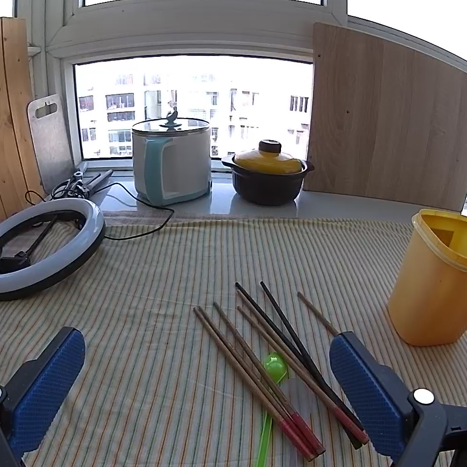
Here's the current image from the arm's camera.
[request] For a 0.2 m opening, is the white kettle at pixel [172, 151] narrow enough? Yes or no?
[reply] yes
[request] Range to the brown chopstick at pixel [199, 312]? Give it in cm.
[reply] 35.0 cm
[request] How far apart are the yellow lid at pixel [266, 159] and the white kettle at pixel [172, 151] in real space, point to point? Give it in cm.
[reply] 18.6 cm
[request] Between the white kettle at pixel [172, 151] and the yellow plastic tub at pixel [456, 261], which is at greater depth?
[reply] the white kettle
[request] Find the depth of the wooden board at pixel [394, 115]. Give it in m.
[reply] 0.555 m
